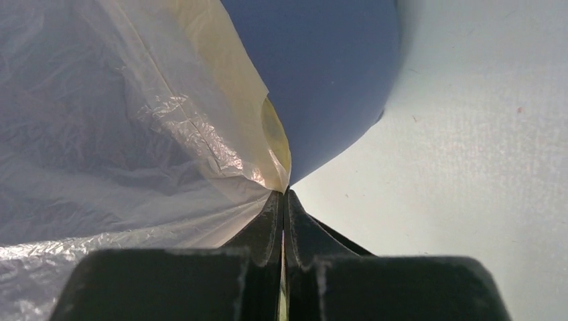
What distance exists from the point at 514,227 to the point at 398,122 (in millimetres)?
118

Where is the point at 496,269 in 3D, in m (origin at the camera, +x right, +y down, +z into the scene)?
(0.178, 0.092, 0.242)

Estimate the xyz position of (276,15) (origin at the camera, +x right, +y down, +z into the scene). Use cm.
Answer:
(-0.5, -7.2, 14.2)

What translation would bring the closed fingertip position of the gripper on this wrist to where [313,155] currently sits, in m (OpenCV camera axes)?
(0.019, -0.020, 0.032)

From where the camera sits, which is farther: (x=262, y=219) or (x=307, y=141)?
(x=307, y=141)

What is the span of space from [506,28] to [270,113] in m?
0.146

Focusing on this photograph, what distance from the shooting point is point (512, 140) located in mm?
188

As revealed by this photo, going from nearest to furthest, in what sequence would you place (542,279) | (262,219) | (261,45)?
(262,219) → (261,45) → (542,279)

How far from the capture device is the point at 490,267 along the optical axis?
246 millimetres

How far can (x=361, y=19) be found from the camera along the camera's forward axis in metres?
0.167

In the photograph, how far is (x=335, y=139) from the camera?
190mm

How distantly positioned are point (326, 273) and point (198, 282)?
0.014m

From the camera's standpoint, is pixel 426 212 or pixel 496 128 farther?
pixel 426 212

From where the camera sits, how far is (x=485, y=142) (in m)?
0.203

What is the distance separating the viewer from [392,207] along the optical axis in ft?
1.049

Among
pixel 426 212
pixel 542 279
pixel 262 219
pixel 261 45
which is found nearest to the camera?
pixel 262 219

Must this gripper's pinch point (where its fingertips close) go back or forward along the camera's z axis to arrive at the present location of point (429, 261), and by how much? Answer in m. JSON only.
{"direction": "back", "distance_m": 0.117}

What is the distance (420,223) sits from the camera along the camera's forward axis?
29.4 centimetres

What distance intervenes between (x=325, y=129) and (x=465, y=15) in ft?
0.371

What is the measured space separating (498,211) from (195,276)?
0.836 feet

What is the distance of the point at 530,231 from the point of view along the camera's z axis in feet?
0.672

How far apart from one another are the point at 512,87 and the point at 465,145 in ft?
0.176

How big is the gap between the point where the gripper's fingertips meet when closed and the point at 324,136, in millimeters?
50

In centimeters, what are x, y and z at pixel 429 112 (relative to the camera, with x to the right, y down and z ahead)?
(11.4, -3.9, 23.0)

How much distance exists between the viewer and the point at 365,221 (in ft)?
1.249

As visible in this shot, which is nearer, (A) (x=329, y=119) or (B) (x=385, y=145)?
(A) (x=329, y=119)

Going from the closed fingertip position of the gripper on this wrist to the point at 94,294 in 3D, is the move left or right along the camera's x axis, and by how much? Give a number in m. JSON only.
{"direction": "left", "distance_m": 0.019}
